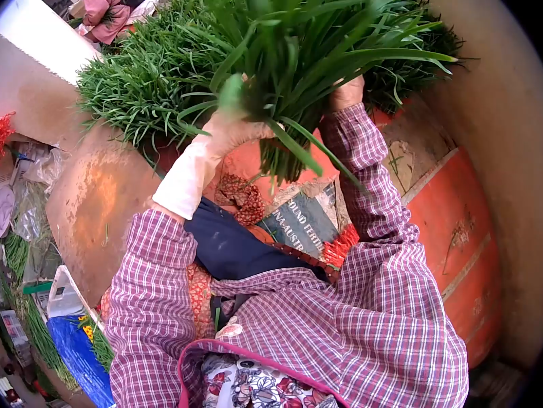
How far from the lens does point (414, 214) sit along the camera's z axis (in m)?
0.726

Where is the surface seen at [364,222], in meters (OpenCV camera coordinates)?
(0.153, 0.029, 0.317)

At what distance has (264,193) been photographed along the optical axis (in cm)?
74.5

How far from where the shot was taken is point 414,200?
2.381ft

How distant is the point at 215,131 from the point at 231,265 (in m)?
0.275

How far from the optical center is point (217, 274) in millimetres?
417

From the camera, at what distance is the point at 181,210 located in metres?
0.232

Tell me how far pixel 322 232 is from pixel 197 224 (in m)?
0.476

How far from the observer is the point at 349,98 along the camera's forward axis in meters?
0.230

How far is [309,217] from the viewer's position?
2.484 ft

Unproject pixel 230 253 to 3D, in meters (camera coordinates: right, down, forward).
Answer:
(-0.083, 0.103, 0.418)

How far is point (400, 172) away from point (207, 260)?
2.593 feet

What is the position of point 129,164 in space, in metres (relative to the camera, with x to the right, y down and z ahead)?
(-0.344, -0.097, 0.417)

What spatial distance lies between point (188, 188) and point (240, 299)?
0.242 metres

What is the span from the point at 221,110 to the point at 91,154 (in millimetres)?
483

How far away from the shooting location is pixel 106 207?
1.307ft

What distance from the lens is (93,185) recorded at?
0.410m

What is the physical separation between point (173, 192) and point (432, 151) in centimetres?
105.0
